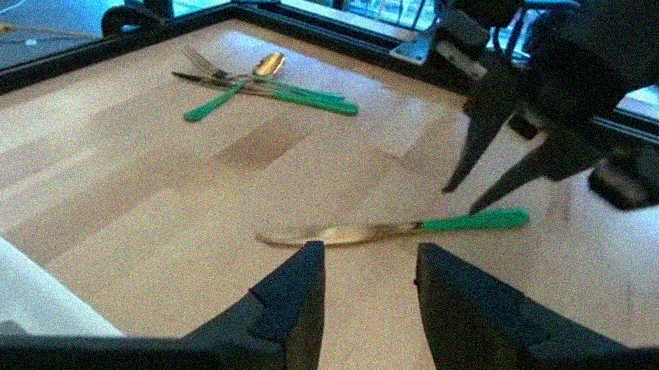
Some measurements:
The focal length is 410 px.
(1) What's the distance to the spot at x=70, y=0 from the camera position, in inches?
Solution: Looks like 133.5 in.
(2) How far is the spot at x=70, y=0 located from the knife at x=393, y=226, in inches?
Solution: They're about 161.1 in apart.
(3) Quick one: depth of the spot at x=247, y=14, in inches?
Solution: I'd say 26.5 in.
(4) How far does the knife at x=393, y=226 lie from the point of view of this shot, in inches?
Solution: Somewhere near 13.2 in.
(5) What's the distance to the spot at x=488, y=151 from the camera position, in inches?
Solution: 17.6 in.
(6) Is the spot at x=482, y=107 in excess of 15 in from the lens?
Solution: no
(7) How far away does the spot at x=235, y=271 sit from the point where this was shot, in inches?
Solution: Somewhere near 11.2 in.
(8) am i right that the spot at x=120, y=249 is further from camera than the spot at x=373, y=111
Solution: no
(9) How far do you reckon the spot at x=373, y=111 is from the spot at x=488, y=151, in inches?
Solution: I'd say 5.3 in.
